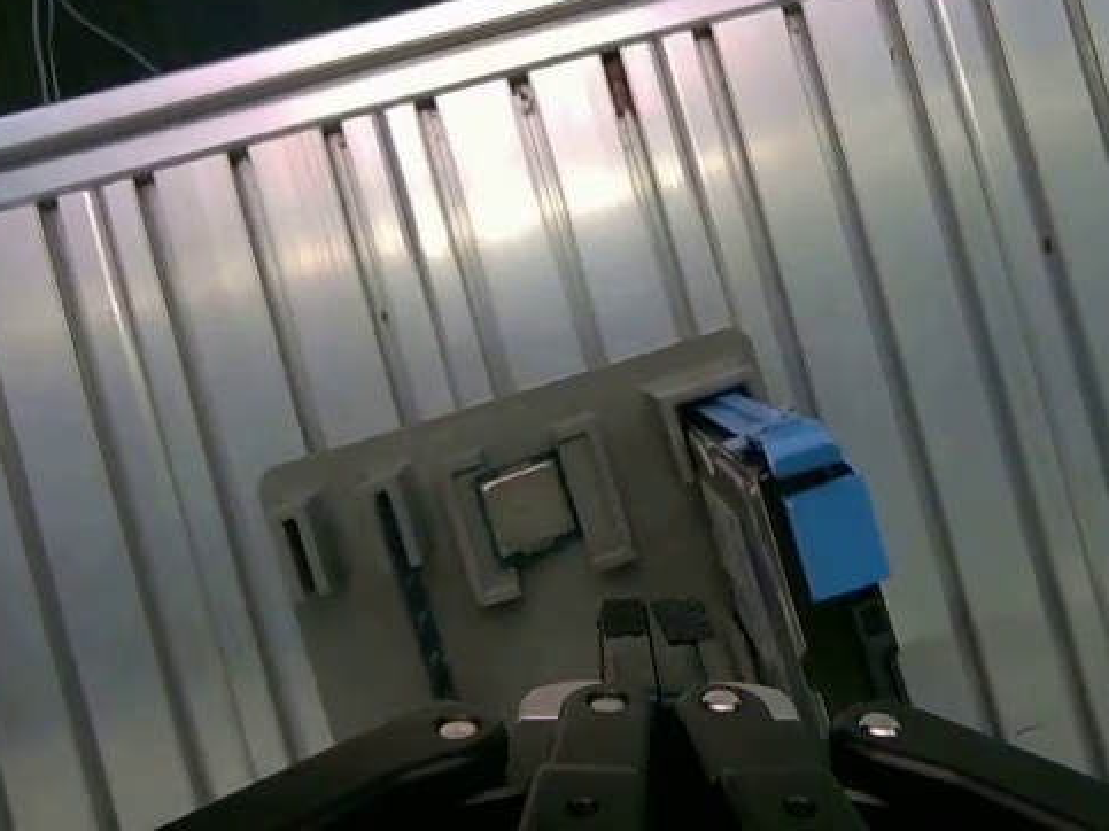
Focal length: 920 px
Query: Compute the norm of the vector from the holder at pixel (354, 490) to the slatted metal table at pixel (963, 189). Round it.
Result: 28 centimetres.
Query: For my lab report, what is the width of the small square processor chip at pixel (529, 513)? Round it.
Result: 3 centimetres.
Query: How far away from the viewer does the small square processor chip at pixel (529, 513) sit? Round it.
Result: 36 centimetres.
Query: How far are the disk at pixel (754, 513) and the edge rail at pixel (552, 14) from each other? Round it.
Result: 23 centimetres.
Query: Which is farther from the spot the photo was taken from, the disk at pixel (754, 513) or the slatted metal table at pixel (963, 189)?
Result: The slatted metal table.
